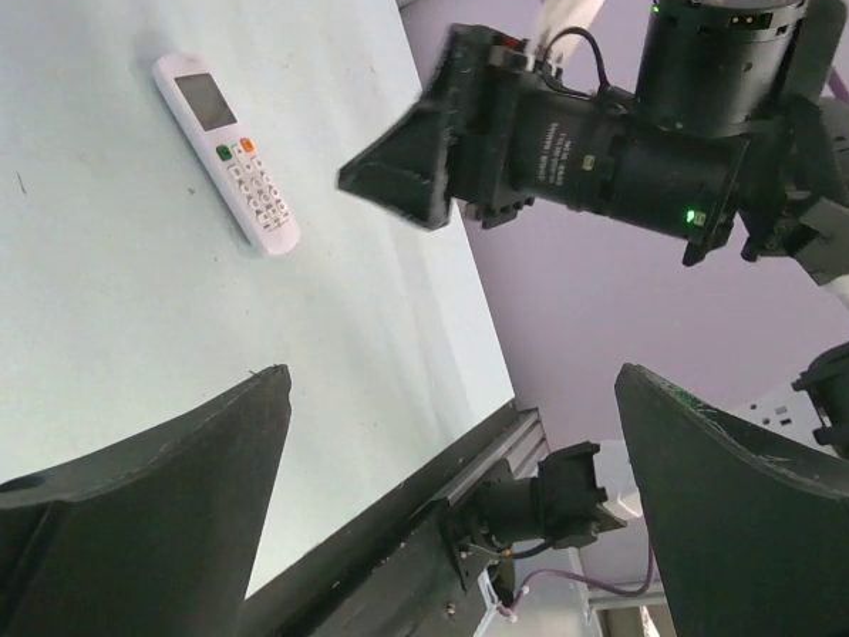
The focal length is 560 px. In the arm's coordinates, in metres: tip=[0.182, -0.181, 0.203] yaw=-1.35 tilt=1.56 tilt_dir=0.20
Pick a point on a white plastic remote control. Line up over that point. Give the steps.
White plastic remote control: at (222, 142)
Going straight down, the gripper lands at: (29, 485)
Error right in the picture: about 0.016 m
Error up in the picture: about 0.241 m
Picture right, in the arm's axes = (cos(yaw), sin(yaw)) = (cos(-1.35), sin(-1.35)) = (0.219, -0.976)
Picture up, in the arm's axes = (-sin(yaw), cos(yaw)) = (0.976, 0.219)
Move = error right * picture right + error up * picture up = 0.016 * (0.219, -0.976) + 0.241 * (0.976, 0.219) = (0.239, 0.037) m
Goal = tip + move = (0.182, -0.181) + (0.239, 0.037) = (0.421, -0.144) m
Distance to move = sqrt(0.239^2 + 0.037^2) = 0.242 m
Lined up to begin with (within 0.02 m)? 0.242 >= 0.02, so no
